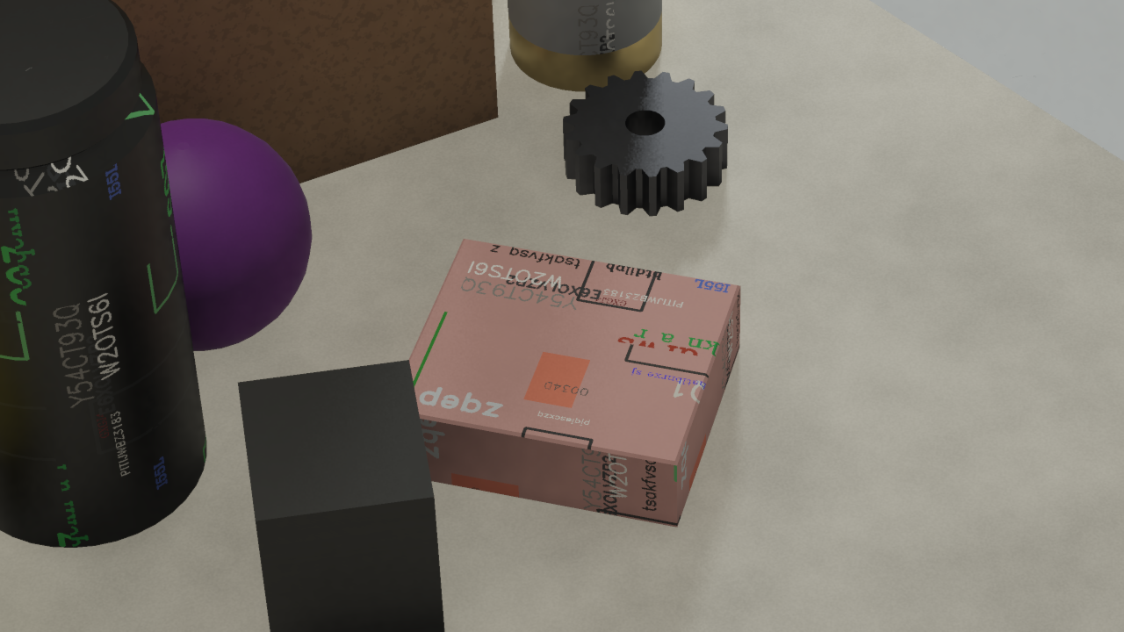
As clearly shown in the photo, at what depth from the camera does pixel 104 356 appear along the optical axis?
844 millimetres

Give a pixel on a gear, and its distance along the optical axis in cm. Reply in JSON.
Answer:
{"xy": [645, 143], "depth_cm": 99.1}

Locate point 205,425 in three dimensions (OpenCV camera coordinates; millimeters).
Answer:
(-103, 32, 930)

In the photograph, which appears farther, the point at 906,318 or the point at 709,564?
the point at 906,318

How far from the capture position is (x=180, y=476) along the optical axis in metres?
0.893

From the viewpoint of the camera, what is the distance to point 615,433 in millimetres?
887

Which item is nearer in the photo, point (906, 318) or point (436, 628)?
point (436, 628)

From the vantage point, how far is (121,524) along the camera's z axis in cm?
88.6

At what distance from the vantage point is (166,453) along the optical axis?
882 millimetres

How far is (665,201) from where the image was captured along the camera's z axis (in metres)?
0.993

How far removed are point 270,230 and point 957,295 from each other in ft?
0.678

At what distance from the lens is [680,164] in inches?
38.73

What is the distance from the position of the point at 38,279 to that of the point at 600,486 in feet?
0.559

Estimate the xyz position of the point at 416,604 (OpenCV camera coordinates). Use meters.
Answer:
(-0.039, 0.077, 0.859)

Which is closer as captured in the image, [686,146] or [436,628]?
[436,628]

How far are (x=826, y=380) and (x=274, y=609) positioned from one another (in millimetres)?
185

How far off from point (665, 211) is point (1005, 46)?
1.105 metres

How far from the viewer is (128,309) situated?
84.0cm
